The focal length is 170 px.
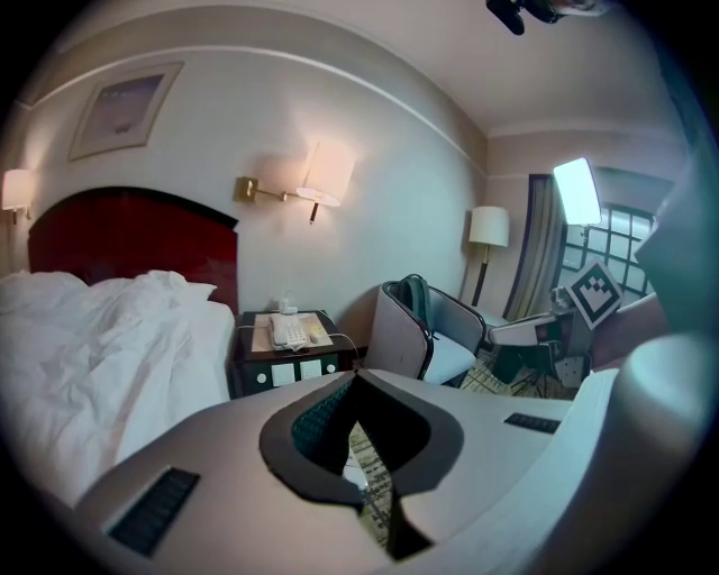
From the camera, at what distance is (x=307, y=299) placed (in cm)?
108.5

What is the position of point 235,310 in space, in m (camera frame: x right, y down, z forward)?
(-0.697, 0.156, 0.872)

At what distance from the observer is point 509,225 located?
1.505m

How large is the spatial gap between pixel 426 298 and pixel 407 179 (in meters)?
0.944

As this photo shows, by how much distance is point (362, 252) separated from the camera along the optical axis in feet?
3.882

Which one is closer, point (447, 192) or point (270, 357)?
point (270, 357)

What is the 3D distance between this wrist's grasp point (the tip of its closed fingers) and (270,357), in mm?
645

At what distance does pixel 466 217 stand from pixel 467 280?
2.736 feet

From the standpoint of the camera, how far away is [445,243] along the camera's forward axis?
160.8cm

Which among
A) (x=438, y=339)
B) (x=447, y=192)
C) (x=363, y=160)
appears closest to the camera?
(x=363, y=160)

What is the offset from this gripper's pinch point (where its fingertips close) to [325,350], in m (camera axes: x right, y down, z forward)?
(-0.140, 0.245, 0.612)

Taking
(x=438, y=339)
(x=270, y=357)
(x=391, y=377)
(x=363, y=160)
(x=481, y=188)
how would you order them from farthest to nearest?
(x=481, y=188) > (x=438, y=339) > (x=363, y=160) > (x=270, y=357) > (x=391, y=377)

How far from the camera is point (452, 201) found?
1513 mm

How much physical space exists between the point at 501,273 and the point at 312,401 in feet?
7.867

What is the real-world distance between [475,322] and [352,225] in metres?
1.134

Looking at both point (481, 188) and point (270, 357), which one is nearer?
point (270, 357)

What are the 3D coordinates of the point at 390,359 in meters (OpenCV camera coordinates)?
(0.223, 0.478, 1.006)

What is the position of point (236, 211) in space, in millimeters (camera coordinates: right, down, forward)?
(-625, -383, 756)

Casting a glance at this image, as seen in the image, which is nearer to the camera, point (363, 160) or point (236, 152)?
point (236, 152)

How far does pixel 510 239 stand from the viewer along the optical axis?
5.136 ft

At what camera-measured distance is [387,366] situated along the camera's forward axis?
3.376ft

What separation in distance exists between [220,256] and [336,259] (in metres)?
0.684

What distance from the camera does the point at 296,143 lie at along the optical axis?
2.566 feet

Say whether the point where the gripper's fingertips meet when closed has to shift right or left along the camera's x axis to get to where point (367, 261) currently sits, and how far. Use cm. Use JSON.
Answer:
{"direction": "right", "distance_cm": 8.6}

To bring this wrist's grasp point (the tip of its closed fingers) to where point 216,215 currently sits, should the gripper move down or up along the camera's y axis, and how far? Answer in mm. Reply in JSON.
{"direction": "up", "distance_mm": 410}

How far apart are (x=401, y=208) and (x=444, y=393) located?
1.372 metres

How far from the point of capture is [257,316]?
886mm
